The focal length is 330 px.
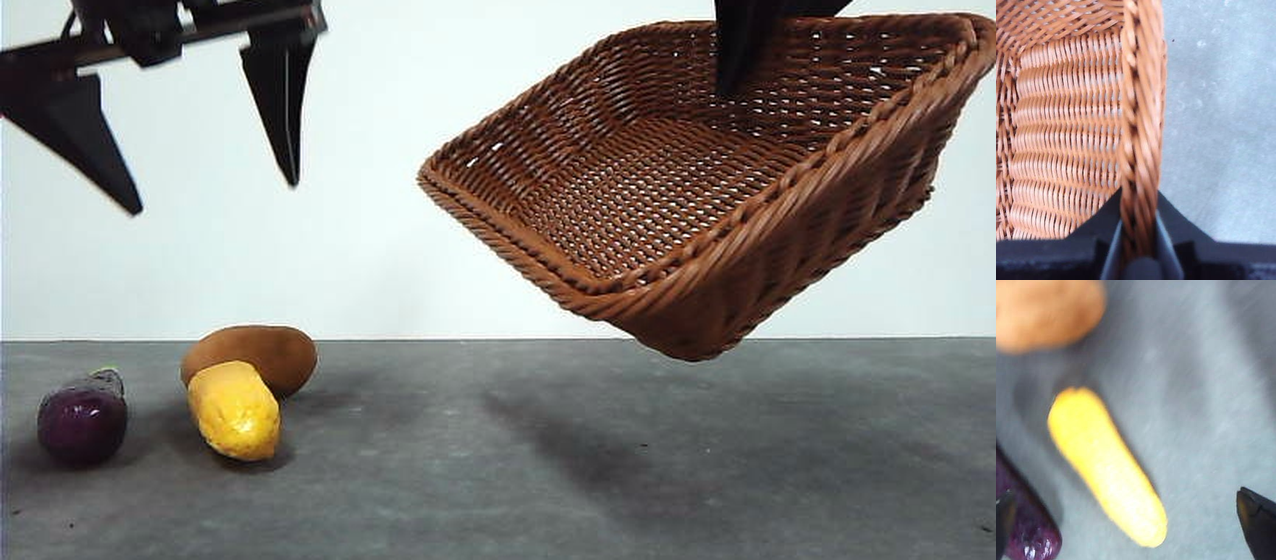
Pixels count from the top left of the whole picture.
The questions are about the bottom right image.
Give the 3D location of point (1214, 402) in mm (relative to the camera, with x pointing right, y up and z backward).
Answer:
(70, 15, -294)

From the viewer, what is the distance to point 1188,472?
0.28m

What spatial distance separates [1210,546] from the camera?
0.902 feet

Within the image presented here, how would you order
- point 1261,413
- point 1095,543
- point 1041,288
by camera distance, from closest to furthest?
point 1041,288, point 1095,543, point 1261,413

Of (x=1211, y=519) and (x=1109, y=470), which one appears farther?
(x=1211, y=519)

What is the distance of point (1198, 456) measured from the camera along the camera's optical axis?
0.28 metres

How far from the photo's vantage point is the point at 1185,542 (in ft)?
0.89

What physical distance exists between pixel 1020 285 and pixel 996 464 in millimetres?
123

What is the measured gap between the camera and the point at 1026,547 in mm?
215

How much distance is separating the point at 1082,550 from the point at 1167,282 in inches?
9.55

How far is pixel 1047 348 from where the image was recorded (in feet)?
0.90

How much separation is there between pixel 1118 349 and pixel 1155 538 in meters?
0.16

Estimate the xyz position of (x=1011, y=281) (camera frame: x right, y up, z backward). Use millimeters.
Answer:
(-86, 94, -228)

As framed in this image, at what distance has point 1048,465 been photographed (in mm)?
261

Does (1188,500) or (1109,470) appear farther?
(1188,500)

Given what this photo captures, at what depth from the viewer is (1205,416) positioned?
29.0 centimetres

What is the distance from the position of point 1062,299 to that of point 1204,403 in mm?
144
